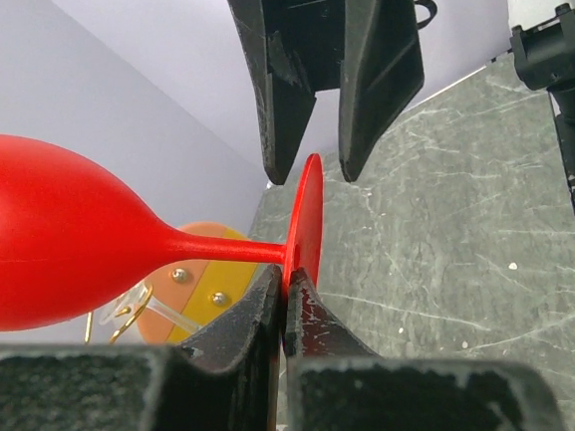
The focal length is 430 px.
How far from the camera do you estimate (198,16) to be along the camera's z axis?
2.852ft

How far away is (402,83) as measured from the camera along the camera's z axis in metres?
0.208

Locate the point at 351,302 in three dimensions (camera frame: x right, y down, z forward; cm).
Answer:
(9.8, 13.3, 65.2)

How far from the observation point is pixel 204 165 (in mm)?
1054

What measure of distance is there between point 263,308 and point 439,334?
0.457 m

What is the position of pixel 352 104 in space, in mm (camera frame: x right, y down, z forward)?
(27, -46, 176)

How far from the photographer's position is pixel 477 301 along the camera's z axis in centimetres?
49.0

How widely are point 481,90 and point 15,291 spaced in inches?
29.30

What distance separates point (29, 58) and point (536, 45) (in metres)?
0.871

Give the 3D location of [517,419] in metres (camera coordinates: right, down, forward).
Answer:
(0.017, 0.015, 0.030)

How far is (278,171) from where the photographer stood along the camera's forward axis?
19.8 cm

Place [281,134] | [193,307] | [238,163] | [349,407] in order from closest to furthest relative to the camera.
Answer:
[349,407] < [281,134] < [193,307] < [238,163]

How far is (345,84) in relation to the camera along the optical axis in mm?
177

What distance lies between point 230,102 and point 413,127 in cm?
43.9

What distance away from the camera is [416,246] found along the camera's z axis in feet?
2.019

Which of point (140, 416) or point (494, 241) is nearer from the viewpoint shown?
point (140, 416)

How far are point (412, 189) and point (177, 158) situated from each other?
0.561 meters

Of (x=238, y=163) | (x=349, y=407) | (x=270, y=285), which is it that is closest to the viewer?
(x=349, y=407)

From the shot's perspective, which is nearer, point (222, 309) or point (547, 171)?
point (547, 171)

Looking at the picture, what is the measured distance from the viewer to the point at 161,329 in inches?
24.77

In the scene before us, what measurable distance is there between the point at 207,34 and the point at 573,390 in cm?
85.7

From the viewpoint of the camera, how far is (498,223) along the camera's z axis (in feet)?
1.742
